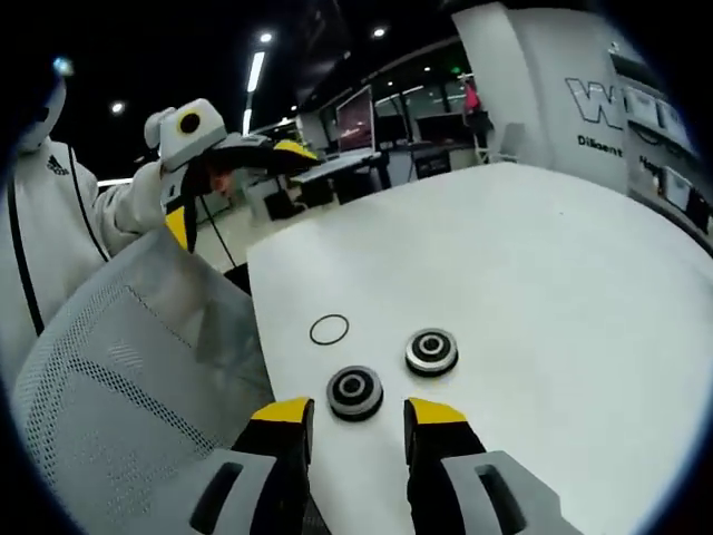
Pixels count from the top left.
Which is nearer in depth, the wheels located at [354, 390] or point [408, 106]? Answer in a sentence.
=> That's the wheels located at [354, 390].
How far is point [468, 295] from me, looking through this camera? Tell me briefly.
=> About 9.3 in.
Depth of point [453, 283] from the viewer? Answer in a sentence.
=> It's 10.2 in away.
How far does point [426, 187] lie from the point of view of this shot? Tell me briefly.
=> Approximately 24.6 in.
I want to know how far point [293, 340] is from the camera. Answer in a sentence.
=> I'd say 9.6 in.
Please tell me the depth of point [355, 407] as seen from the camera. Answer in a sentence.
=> Point [355, 407] sits about 5.8 in away.
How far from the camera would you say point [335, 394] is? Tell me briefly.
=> Estimated at 6.2 in.
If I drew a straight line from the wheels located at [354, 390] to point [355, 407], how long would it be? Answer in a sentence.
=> It's about 0.5 in.
